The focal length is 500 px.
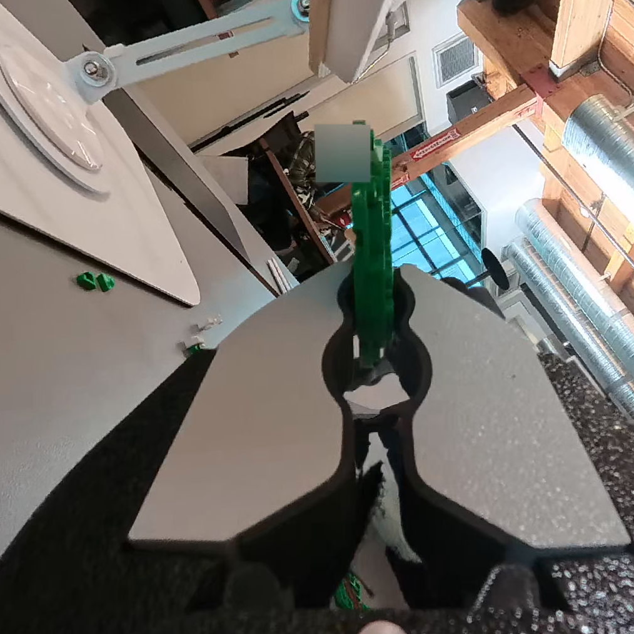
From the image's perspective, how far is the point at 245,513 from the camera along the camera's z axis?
69mm

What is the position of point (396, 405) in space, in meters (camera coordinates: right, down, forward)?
(0.067, 0.072, 0.407)

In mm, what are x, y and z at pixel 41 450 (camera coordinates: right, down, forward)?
(-74, 36, 149)

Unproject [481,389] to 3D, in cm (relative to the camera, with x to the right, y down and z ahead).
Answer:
(2.9, 1.3, 8.4)

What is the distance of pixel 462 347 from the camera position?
9.4 cm

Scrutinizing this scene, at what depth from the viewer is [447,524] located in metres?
0.07

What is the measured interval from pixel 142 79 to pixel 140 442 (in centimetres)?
30.3

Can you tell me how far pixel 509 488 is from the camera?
0.223 feet

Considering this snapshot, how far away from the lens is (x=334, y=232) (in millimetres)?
3825

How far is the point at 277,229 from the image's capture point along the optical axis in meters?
3.19

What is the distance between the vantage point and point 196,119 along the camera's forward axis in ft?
15.05

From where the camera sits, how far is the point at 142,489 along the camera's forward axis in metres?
0.07

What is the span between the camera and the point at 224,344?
3.90 inches
